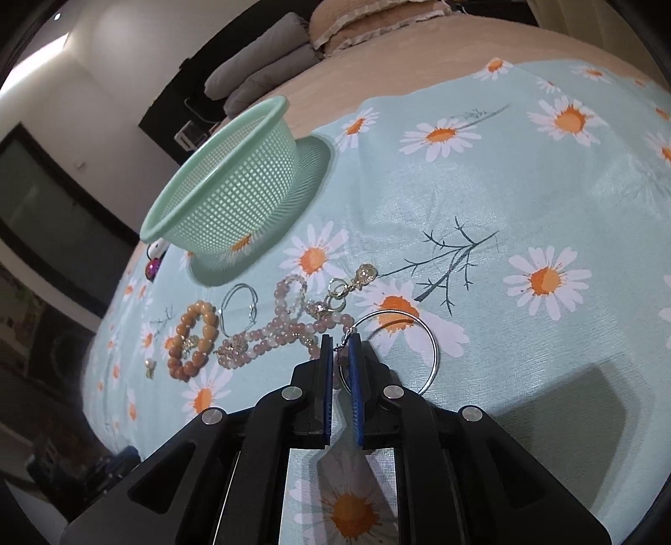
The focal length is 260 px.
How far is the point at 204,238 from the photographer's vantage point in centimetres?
20.5

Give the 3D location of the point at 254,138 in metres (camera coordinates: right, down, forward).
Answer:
(-0.058, -0.102, 0.162)

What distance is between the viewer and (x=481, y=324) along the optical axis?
9.6cm

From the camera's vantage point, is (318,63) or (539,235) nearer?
(539,235)

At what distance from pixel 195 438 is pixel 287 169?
217 millimetres

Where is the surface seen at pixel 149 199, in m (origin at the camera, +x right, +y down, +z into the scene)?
(-1.540, -0.658, 1.672)

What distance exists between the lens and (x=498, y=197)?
0.385 ft

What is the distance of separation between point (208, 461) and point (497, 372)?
100 millimetres

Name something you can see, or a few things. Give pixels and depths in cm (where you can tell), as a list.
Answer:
- orange bead bracelet [212, 331]
- small silver hoop [221, 312]
- gold charm [361, 277]: 14.6 cm
- green mesh basket [235, 197]
- pink bead necklace [269, 336]
- large silver hoop earring [436, 352]

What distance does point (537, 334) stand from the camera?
7.8cm

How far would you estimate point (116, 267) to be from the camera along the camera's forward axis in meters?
1.380

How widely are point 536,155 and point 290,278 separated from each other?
0.185 meters

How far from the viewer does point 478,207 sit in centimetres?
12.3

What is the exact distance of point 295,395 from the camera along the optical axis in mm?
72

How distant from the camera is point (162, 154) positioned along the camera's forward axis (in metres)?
1.798

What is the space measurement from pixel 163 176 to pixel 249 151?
2.350 meters

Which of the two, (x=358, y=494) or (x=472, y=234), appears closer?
(x=358, y=494)

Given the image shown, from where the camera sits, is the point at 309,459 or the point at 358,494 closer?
the point at 358,494
